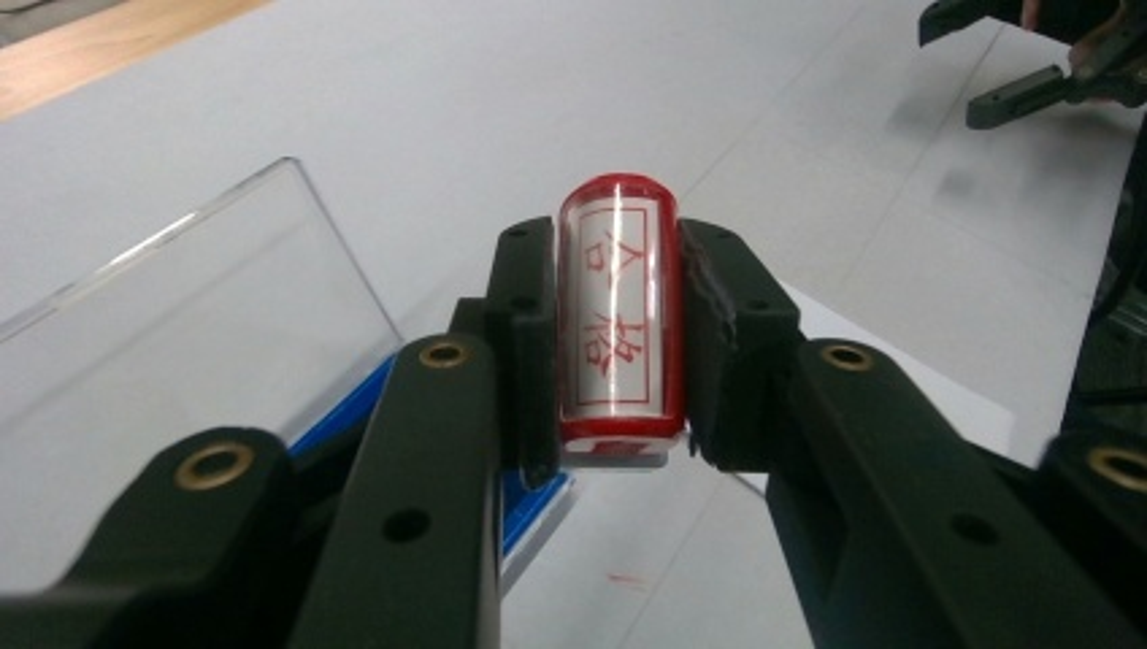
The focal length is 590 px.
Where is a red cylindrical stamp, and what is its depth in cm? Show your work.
Pixel: (618, 260)
Endpoints: (620, 174), (620, 458)
Size in the image = 458 - 174 = 284 px
Real size: about 5.1 cm
Depth = focal length * real size / size in the image = 590 * 5.1 / 284 = 10.6 cm
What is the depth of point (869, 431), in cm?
6.5
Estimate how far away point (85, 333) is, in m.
0.238
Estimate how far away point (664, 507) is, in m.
0.220
